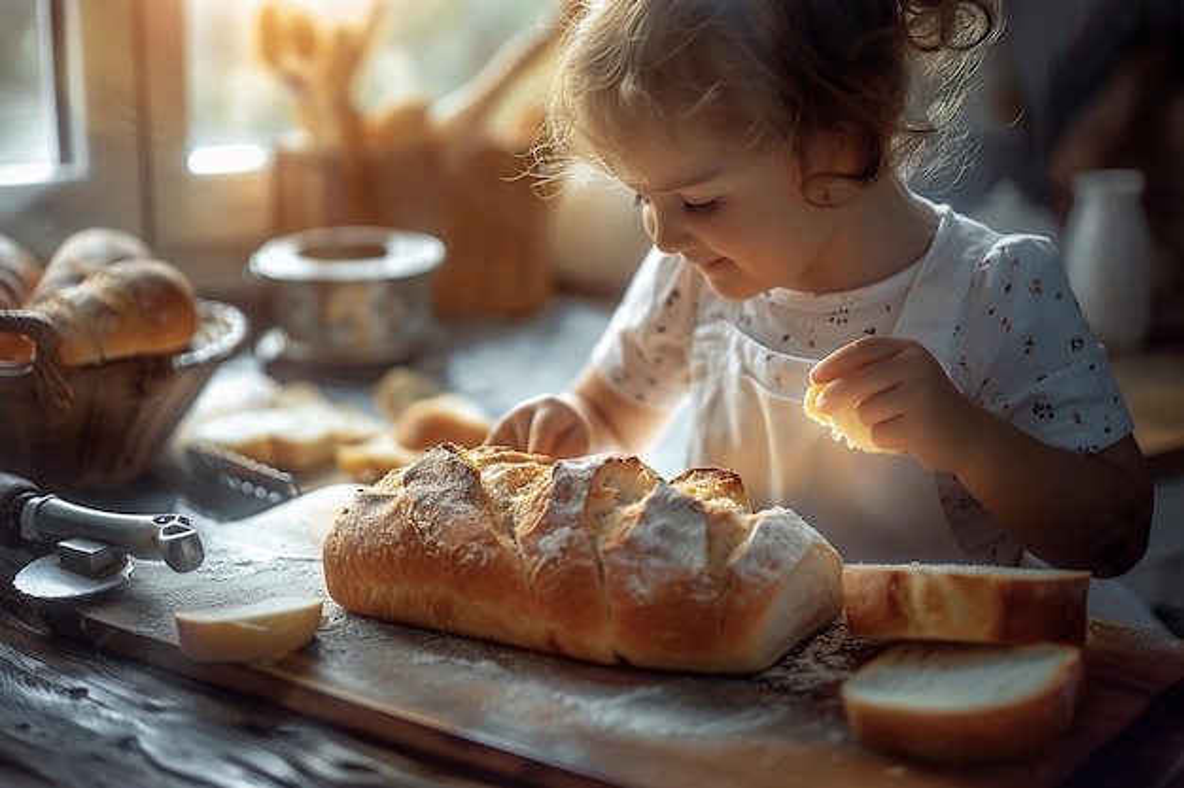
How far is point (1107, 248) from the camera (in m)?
1.86
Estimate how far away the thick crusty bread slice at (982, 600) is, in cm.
85.7
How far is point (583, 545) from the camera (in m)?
0.92
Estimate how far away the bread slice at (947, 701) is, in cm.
78.4
